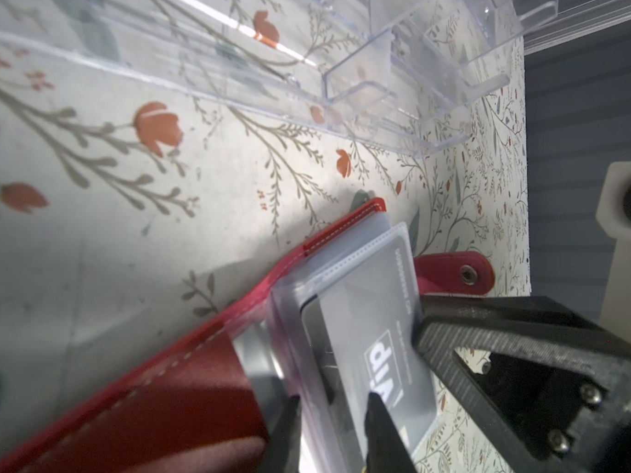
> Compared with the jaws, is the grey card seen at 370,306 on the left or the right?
Right
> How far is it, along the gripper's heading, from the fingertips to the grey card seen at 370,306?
Approx. 0.022m
